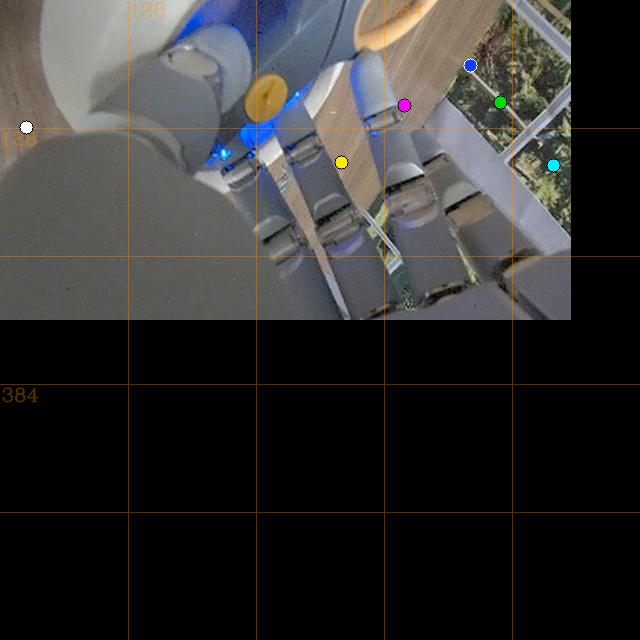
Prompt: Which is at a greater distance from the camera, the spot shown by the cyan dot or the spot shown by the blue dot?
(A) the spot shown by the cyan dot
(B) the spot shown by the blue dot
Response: (B)

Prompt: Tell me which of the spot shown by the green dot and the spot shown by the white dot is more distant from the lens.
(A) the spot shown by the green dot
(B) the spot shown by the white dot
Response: (A)

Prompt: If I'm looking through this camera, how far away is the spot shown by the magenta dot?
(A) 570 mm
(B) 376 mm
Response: (B)

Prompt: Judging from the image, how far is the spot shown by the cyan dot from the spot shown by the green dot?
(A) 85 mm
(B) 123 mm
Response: (A)

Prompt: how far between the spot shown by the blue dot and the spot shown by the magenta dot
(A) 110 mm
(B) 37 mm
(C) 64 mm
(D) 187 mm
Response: (A)

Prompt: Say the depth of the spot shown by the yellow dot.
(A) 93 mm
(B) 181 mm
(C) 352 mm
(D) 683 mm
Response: (C)

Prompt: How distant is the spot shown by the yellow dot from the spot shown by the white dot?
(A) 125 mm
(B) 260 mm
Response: (B)

